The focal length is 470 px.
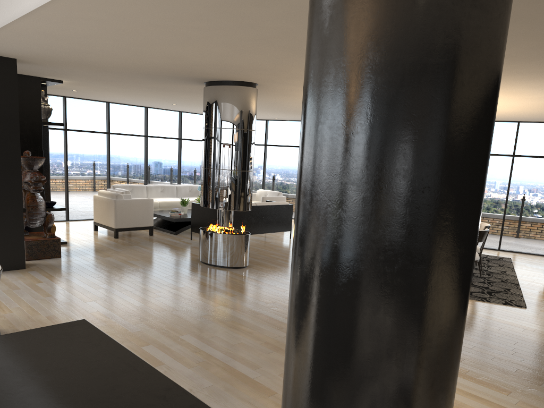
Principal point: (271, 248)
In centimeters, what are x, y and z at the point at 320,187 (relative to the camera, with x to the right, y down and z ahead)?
(22, -28, 210)

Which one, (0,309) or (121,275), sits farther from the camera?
(121,275)

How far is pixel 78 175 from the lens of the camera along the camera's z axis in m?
10.7

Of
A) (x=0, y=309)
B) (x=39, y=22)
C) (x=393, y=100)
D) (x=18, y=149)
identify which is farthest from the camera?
(x=18, y=149)

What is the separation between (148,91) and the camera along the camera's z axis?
8.41 metres

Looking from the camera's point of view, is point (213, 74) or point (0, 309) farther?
point (213, 74)

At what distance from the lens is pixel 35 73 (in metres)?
7.04

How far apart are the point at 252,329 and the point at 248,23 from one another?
2784 mm

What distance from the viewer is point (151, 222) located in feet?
31.0

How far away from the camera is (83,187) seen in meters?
10.9

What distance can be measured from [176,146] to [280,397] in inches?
395

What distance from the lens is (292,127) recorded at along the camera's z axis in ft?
42.8

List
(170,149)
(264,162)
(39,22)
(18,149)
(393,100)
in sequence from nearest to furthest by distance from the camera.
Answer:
(393,100), (39,22), (18,149), (170,149), (264,162)

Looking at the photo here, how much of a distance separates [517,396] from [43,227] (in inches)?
288

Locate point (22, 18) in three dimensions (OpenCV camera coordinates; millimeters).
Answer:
(-2108, -1949, 3964)

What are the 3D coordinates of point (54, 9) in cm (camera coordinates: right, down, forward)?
(-169, -186, 366)

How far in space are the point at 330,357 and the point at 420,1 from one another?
155 cm

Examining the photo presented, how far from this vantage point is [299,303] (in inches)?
89.0

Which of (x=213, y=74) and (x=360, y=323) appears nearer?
(x=360, y=323)

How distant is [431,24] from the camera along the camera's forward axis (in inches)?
73.2

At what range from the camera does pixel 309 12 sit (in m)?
2.11

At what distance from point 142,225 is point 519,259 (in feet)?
24.8

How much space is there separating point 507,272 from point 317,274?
6.96 m
